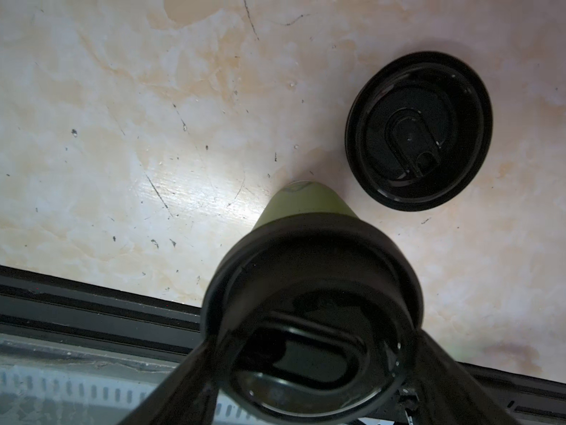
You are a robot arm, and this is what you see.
The loose black lid at pixel 418,130 lies ahead of the gripper tips, along the gripper axis, by 11.1 centimetres.
Aligning the TCP with the loose black lid at pixel 418,130 requires a shift to the right.
